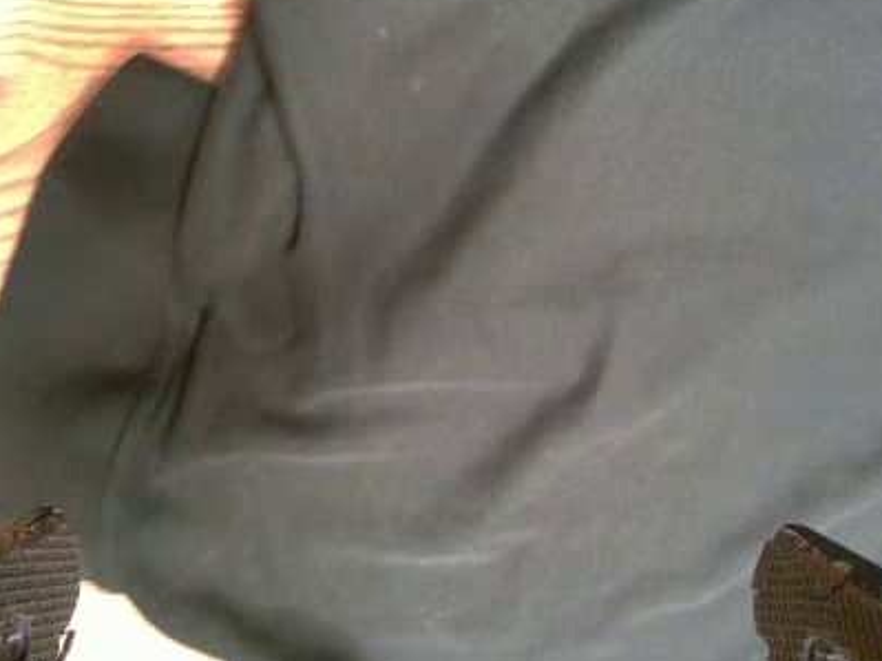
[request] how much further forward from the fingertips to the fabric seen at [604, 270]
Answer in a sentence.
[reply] Measured along the approach axis, the fingertips are short of the fabric seen at [604, 270] by 17.4 centimetres.
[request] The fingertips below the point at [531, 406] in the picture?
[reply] Yes.
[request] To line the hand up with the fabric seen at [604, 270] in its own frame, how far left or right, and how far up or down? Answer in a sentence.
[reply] It's 6.8 centimetres right and 3.7 centimetres down in the gripper's frame.
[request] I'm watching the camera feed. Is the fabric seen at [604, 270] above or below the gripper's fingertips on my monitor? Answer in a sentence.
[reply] The fabric seen at [604, 270] appears above the gripper's fingertips in the image.
